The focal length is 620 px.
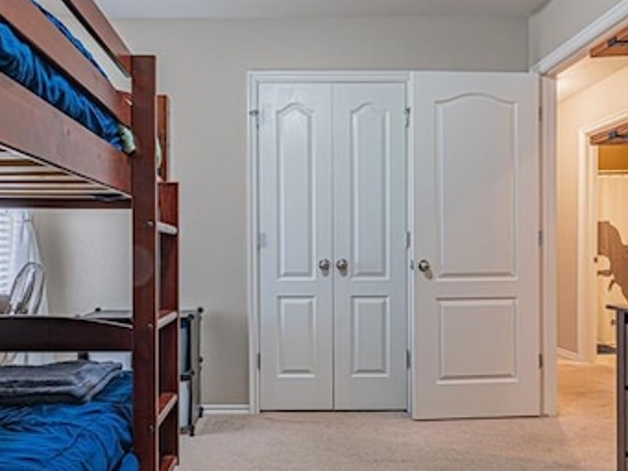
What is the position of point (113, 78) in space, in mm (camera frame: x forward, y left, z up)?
(3878, 1270, 986)

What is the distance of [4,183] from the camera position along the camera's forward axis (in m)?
1.82

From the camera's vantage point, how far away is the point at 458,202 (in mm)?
3695

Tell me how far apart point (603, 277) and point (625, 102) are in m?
1.93

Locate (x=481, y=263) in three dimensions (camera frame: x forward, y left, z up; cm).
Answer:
(369, -98, -17)

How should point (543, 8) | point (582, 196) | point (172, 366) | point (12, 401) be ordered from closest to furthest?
point (12, 401)
point (172, 366)
point (543, 8)
point (582, 196)

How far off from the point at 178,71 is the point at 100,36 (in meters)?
2.25

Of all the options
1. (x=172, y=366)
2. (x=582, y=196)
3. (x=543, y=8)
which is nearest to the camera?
(x=172, y=366)

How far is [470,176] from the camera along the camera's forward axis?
3708 mm

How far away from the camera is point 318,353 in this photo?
3.78 meters

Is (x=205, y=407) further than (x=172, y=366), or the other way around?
(x=205, y=407)

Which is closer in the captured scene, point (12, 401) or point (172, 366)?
point (12, 401)

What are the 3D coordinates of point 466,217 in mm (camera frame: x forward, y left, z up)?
(3695, -895, 103)

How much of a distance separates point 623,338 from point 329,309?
6.64 feet

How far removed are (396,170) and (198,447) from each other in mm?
2002

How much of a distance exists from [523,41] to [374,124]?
1.06 m

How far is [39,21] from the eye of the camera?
1142 mm

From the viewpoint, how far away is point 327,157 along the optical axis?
383cm

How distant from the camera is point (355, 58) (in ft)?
12.7

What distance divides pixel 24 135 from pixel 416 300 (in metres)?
2.85

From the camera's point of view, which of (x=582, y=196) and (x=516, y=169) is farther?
(x=582, y=196)

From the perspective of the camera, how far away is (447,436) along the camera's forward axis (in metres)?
3.26

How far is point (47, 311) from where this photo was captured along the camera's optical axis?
351 centimetres
